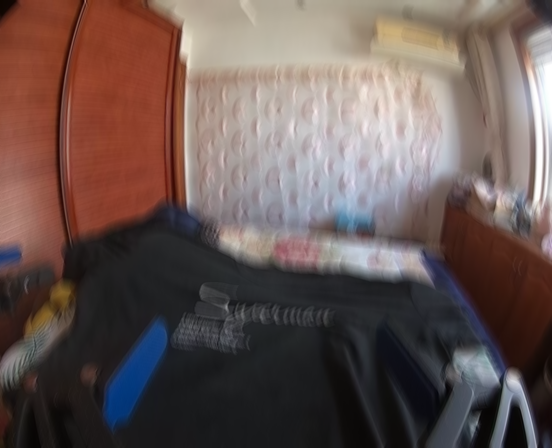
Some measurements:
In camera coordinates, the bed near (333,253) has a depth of one hundred twenty-four centimetres.
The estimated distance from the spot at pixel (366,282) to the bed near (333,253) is eighty-two centimetres.
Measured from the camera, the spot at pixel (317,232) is two hundred sixteen centimetres away.
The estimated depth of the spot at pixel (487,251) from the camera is one hundred eighteen centimetres.
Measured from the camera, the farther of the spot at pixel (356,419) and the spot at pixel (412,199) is the spot at pixel (412,199).
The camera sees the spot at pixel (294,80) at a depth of one hundred ninety-one centimetres.
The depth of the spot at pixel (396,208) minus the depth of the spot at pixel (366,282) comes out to one hundred fifty centimetres.
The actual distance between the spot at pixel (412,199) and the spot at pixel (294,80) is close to one hundred forty centimetres.
